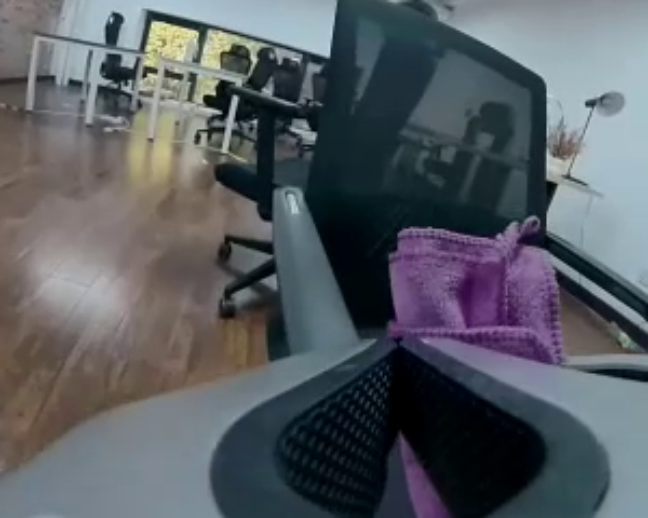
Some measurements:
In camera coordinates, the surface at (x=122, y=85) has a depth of 4.04 metres.
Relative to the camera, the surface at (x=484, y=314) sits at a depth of 0.12 metres.
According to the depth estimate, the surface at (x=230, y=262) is 1.45 metres from the camera.
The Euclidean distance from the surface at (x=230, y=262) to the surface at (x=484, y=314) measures 1.42 metres.
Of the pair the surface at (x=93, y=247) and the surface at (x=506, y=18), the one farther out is the surface at (x=506, y=18).
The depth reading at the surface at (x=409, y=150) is 0.46 metres.
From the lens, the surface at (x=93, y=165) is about 1.96 metres away.
